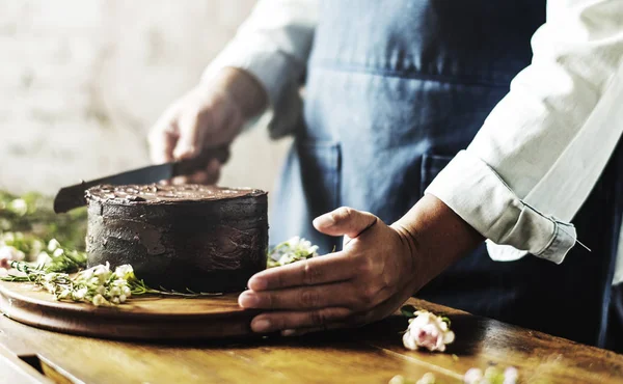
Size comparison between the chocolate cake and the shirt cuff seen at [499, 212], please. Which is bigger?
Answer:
The chocolate cake
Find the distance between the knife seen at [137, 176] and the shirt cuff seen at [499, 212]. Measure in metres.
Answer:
0.455 m
